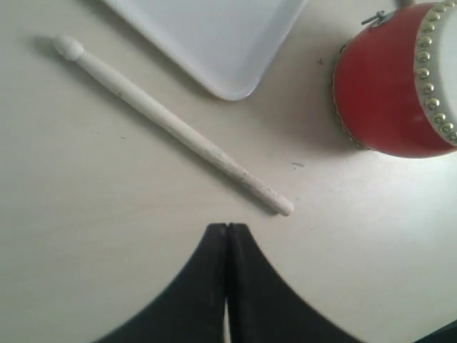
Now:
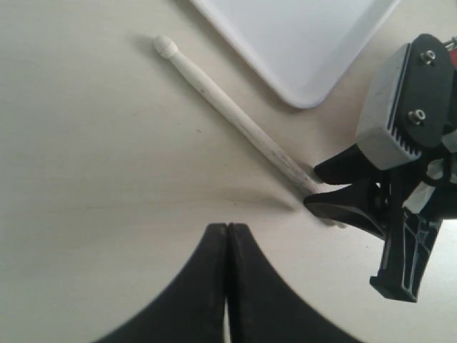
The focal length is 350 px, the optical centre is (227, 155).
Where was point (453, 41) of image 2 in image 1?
[378, 16]
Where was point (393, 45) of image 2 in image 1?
[322, 22]
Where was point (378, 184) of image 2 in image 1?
moved
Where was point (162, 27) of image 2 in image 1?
[62, 25]
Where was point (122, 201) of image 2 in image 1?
[40, 228]
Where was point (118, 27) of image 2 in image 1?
[8, 31]
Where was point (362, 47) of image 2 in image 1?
[290, 27]
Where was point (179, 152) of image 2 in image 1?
[101, 165]
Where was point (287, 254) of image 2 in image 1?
hidden
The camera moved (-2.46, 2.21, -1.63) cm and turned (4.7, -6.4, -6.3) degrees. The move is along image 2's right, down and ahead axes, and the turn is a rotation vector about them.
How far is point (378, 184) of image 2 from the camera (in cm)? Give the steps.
In image 1: it moved, so can't triangulate
Estimated depth: about 23.3 cm
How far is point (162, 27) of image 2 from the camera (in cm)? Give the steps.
In image 1: (62, 25)
Lens distortion: small
With the camera's turn undone = (62, 25) rotated by (-4.7, 6.4, 6.3) degrees = (124, 47)
Disparity in x = 124 - 162 = -38 px
Pixels from centre = 124 - 227 = -103 px
Depth = (focal length * move right - pixels from centre * move ahead) / disparity = (350 * (-2.46) - (-103) * (-1.63)) / (-38) = (-861 - 167.89) / (-38) = -1028.89 / (-38) = 27.1 cm
